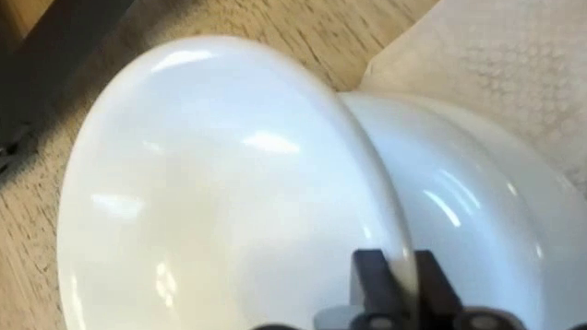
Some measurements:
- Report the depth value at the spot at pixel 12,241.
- 35.9 centimeters.
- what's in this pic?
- Shiny white dishes, likely bowls, lie close together on a wood-grain surface next to a pale textured cloth or paper towel, with dark gripper fingers at the bottom edge.
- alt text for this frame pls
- Wrist-camera view of a black gripper at the rim of a glossy white dish, with more white dishware beside it.
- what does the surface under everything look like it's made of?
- It looks like wood, or something with a wood-grain finish.
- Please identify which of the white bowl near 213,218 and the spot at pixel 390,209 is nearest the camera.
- The spot at pixel 390,209.
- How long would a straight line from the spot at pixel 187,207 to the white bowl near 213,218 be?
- 0.9 centimeters.
